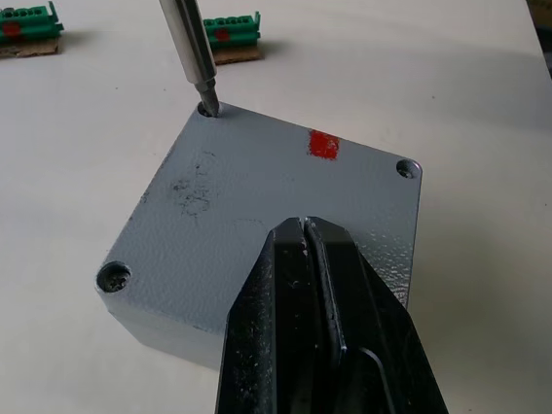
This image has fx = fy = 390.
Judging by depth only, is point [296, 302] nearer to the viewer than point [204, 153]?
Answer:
Yes.
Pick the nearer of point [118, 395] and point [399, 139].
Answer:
Point [118, 395].
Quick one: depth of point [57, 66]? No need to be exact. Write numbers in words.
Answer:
Twenty centimetres.
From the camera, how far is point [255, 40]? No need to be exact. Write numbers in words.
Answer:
Twenty-two centimetres.
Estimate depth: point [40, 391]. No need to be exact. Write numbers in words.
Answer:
Twelve centimetres.
